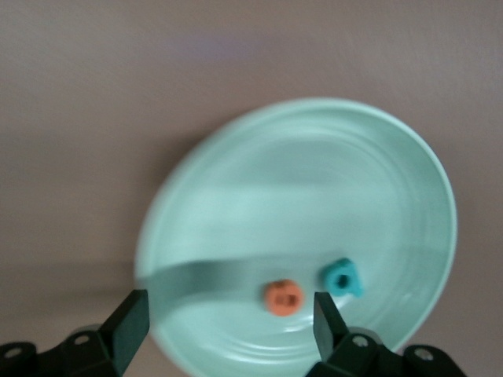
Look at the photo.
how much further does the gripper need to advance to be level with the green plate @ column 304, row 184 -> Approximately 3.3 cm
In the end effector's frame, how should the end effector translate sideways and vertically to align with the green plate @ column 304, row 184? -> Right by 4.3 cm / up by 5.9 cm
